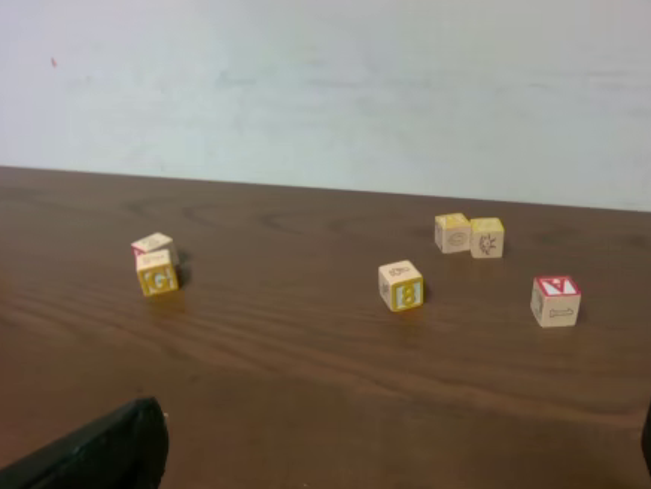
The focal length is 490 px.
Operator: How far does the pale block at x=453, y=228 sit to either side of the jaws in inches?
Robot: Right: 2.2 in.
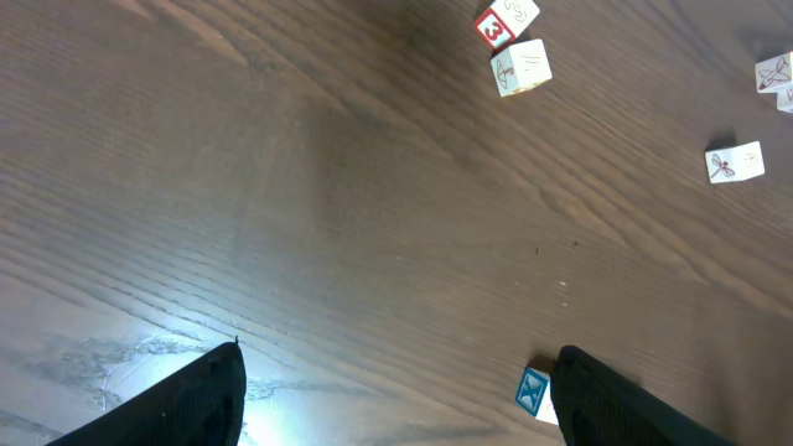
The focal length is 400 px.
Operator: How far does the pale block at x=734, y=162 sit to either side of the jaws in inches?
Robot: Right: 11.6 in.
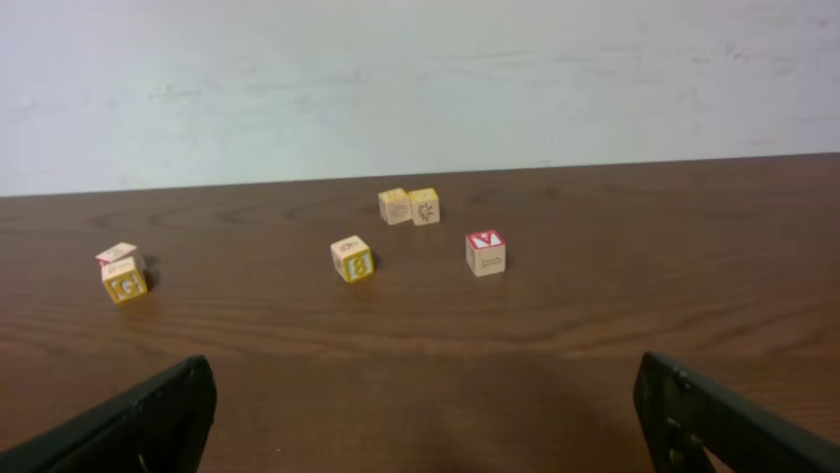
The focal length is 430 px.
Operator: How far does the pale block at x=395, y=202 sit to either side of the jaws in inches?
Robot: Left: 1.0 in.
